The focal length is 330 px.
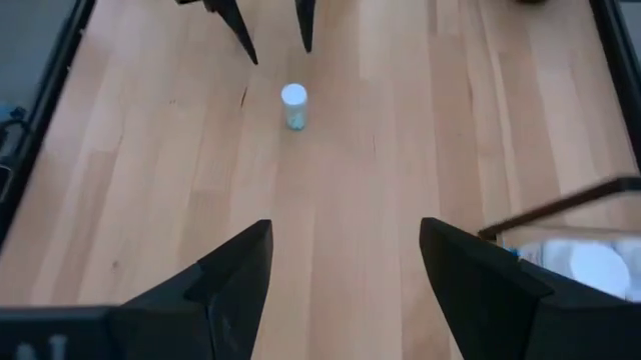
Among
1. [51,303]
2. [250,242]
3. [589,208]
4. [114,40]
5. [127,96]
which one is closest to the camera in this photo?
[250,242]

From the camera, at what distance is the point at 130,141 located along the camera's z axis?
38.8 cm

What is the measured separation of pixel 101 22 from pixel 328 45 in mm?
317

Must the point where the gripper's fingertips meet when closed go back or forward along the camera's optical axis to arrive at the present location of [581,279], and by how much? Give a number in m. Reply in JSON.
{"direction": "forward", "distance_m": 0.109}

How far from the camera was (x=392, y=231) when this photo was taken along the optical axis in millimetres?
356

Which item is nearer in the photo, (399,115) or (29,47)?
(399,115)

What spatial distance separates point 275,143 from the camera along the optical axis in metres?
0.39

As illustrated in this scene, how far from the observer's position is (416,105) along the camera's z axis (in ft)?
1.35

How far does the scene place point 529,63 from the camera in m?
0.43

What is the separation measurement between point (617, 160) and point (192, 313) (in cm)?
50.8

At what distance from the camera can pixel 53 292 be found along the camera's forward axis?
330 millimetres

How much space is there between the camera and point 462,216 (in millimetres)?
363

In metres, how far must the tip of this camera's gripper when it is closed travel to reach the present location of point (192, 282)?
0.06

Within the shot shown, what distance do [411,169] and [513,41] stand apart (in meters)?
0.25

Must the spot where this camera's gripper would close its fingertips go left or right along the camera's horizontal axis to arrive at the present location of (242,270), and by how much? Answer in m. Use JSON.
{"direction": "left", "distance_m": 0.028}

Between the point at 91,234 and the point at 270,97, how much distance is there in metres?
0.26

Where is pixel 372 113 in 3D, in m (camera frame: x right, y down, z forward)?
(0.066, -0.080, 0.405)

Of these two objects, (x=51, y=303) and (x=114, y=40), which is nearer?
(x=51, y=303)

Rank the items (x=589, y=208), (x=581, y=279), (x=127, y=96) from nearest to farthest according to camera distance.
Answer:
(x=581, y=279) → (x=589, y=208) → (x=127, y=96)

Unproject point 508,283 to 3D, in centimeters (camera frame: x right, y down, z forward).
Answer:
(3.9, 2.2, 6.6)

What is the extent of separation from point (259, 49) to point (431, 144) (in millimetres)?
256

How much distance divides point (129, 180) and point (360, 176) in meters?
0.27

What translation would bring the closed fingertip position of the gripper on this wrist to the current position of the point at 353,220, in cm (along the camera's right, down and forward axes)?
(2.7, 2.9, 25.0)

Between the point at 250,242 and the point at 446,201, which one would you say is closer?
the point at 250,242

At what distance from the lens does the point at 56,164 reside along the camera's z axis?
1.237ft

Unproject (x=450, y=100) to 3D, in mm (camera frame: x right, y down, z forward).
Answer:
(167, -98, 413)

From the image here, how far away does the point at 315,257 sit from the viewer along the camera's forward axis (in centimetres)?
34.5
